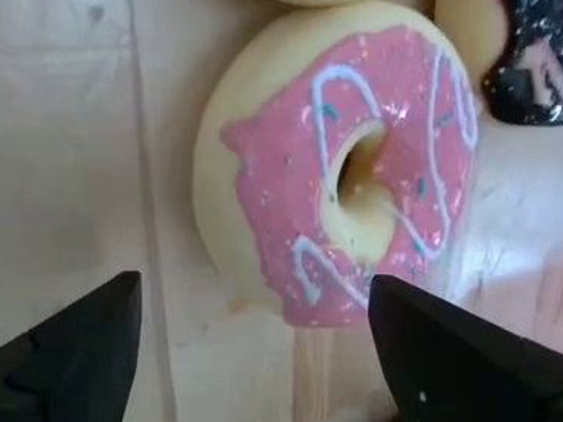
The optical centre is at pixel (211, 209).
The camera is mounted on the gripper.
- Where does the pink-iced donut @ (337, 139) lie, in cm, relative to the point between the gripper's closed fingertips? Use camera axes x right, y down, z forward.
= (1.6, -3.3, -0.4)
- Suppose the fingertips of the gripper sit at the origin. Along the camera axes, x right, y down, z forward, where is the chocolate-iced doughnut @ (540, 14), in cm?
= (7.5, -7.0, 1.9)
